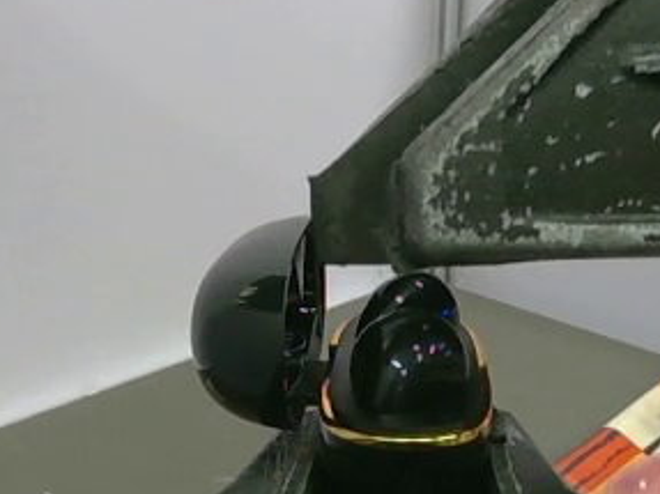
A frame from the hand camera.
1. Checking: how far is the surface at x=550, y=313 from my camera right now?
Somewhere near 102.5 cm.
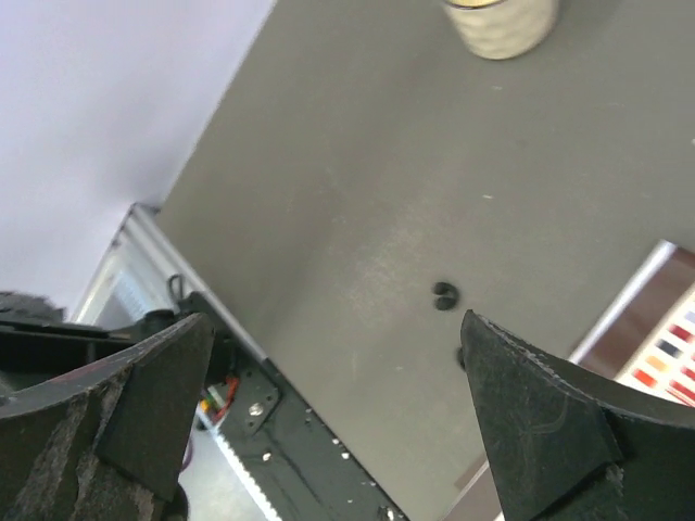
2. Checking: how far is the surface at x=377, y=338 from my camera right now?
Somewhere near 43.6 cm.
